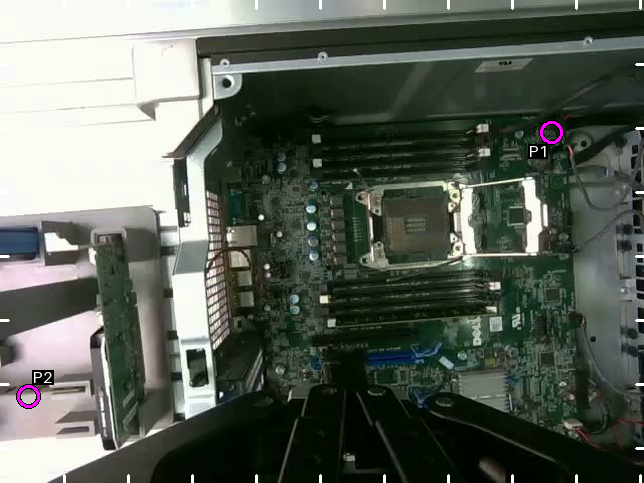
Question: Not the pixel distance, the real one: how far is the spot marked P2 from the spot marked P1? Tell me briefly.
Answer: About 53.9cm, straight-line.

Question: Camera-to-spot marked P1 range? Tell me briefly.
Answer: Maybe 35.4cm.

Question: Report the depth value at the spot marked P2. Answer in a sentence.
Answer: It's about 36.5cm away.

